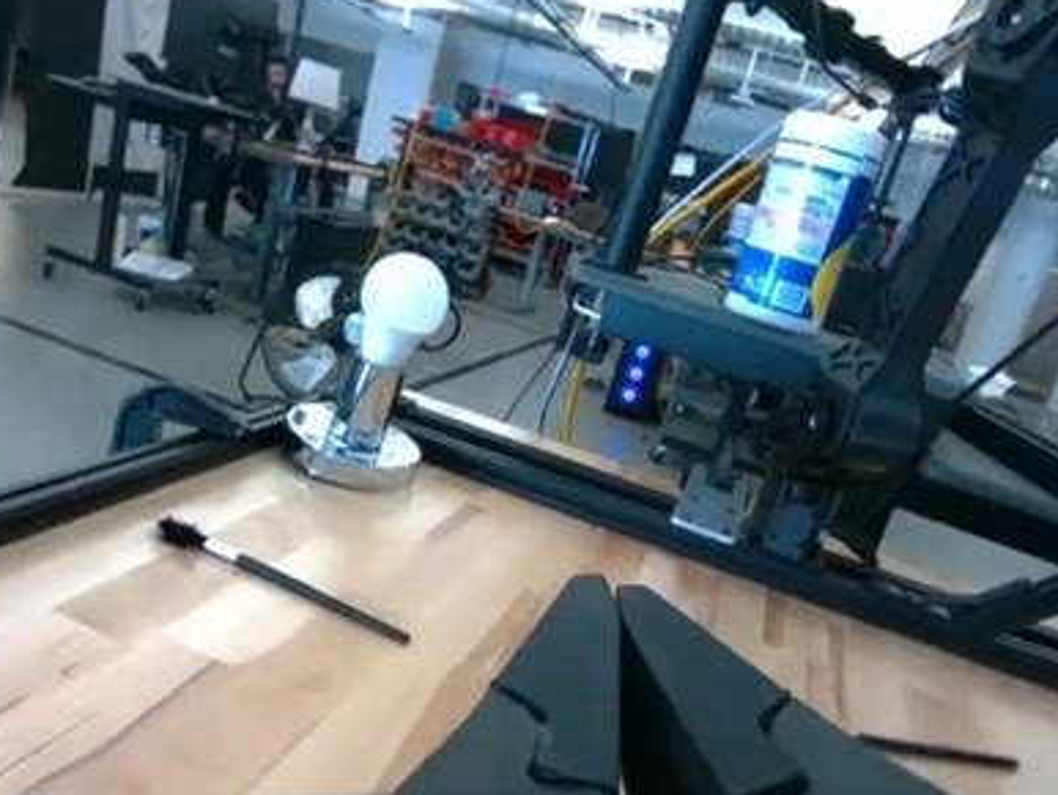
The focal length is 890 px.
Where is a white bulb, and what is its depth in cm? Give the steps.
Pixel: (404, 280)
Edge pixels: (402, 366), (407, 254)
Apparent size = √((407 − 402)² + (366 − 254)²) = 112 px
Physical size ≈ 7.5 cm
Distance from the camera = focal length × physical size ÷ apparent size = 890 × 7.5 ÷ 112 = 59.6 cm
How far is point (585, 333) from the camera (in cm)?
106.0
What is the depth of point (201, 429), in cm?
57.4
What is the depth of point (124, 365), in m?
3.216
